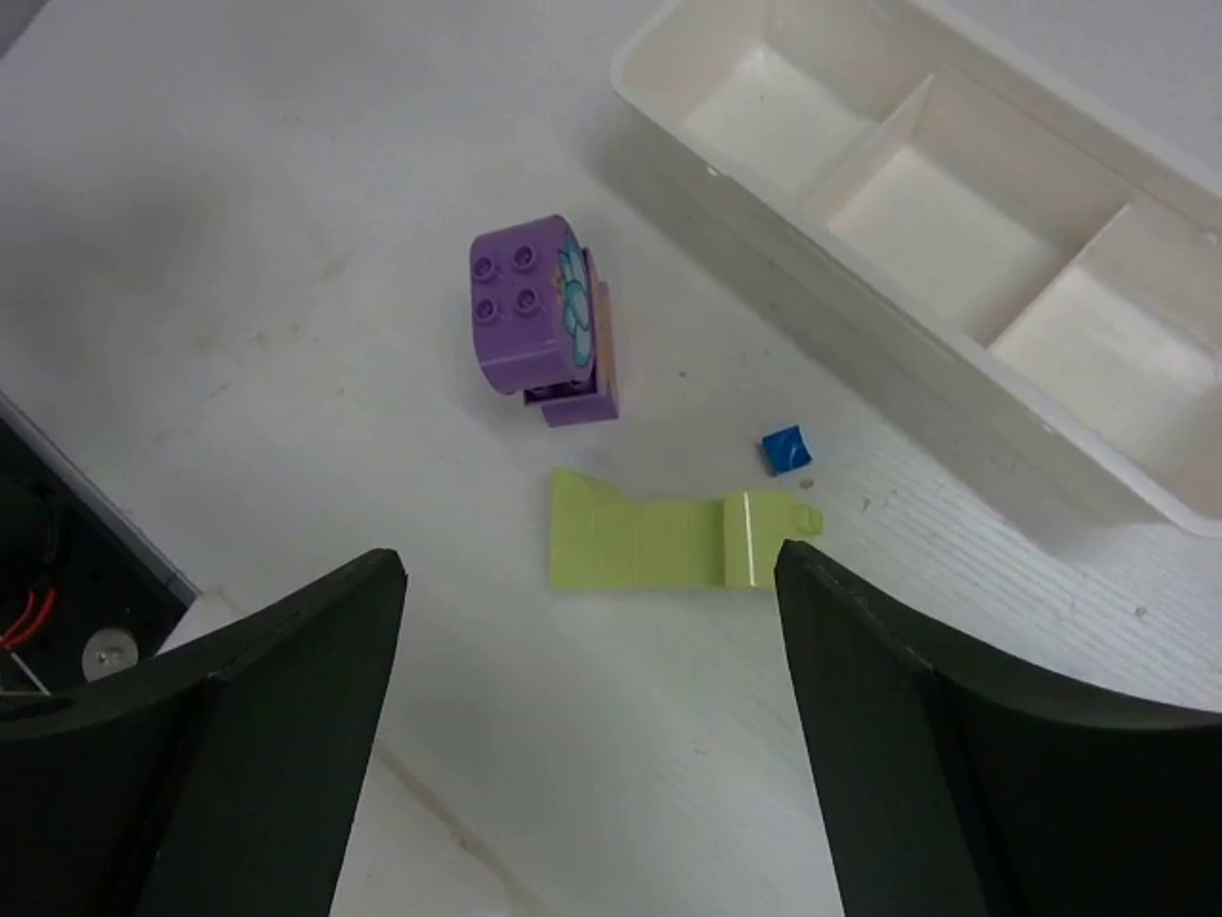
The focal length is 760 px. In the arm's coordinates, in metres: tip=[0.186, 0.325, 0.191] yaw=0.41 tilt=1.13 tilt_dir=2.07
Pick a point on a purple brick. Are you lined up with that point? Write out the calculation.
Purple brick: at (531, 310)
Spot straight below the gripper: (684, 607)
Gap right in the picture ~ -0.039 m
Gap up in the picture ~ 0.096 m
Picture right, in the arm's axes = (cos(yaw), sin(yaw)) = (cos(0.41), sin(0.41)) = (0.917, 0.399)
Picture up, in the arm's axes = (-sin(yaw), cos(yaw)) = (-0.399, 0.917)
Move = gap right * picture right + gap up * picture up = -0.039 * (0.917, 0.399) + 0.096 * (-0.399, 0.917) = (-0.074, 0.072) m
Target = tip + move = (0.186, 0.325) + (-0.074, 0.072) = (0.112, 0.397) m
Distance to move = sqrt((-0.074)**2 + 0.072**2) = 0.103 m
Lined up (within 0.02 m)? 0.103 >= 0.02, so no
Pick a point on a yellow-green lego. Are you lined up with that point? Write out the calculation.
Yellow-green lego: at (613, 543)
Spot straight below the gripper: (684, 607)
Gap right in the picture ~ -0.022 m
Gap up in the picture ~ 0.023 m
Picture right, in the arm's axes = (cos(yaw), sin(yaw)) = (cos(0.41), sin(0.41)) = (0.917, 0.399)
Picture up, in the arm's axes = (-sin(yaw), cos(yaw)) = (-0.399, 0.917)
Move = gap right * picture right + gap up * picture up = -0.022 * (0.917, 0.399) + 0.023 * (-0.399, 0.917) = (-0.029, 0.012) m
Target = tip + move = (0.186, 0.325) + (-0.029, 0.012) = (0.157, 0.337) m
Distance to move = sqrt((-0.029)**2 + 0.012**2) = 0.031 m
Lined up (within 0.02 m)? 0.031 >= 0.02, so no
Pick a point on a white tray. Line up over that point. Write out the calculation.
White tray: at (1020, 243)
Spot straight below the gripper: (684, 607)
Gap right in the picture ~ 0.143 m
Gap up in the picture ~ 0.142 m
Picture right, in the arm's axes = (cos(yaw), sin(yaw)) = (cos(0.41), sin(0.41)) = (0.917, 0.399)
Picture up, in the arm's axes = (-sin(yaw), cos(yaw)) = (-0.399, 0.917)
Move = gap right * picture right + gap up * picture up = 0.143 * (0.917, 0.399) + 0.142 * (-0.399, 0.917) = (0.074, 0.187) m
Target = tip + move = (0.186, 0.325) + (0.074, 0.187) = (0.260, 0.512) m
Distance to move = sqrt(0.074**2 + 0.187**2) = 0.201 m
Lined up to begin with (within 0.02 m)? 0.201 >= 0.02, so no
